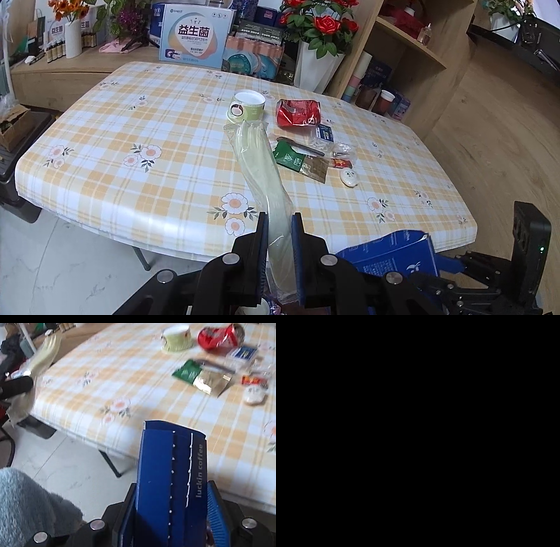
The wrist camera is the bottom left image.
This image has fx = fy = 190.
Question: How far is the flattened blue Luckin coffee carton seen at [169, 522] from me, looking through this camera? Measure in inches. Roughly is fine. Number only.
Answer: 4

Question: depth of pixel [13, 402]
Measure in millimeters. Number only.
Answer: 182

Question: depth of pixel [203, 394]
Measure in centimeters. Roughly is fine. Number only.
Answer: 32

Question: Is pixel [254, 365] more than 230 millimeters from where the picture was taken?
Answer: yes

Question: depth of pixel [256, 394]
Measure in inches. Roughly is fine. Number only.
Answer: 10

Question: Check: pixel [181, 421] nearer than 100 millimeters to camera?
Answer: no

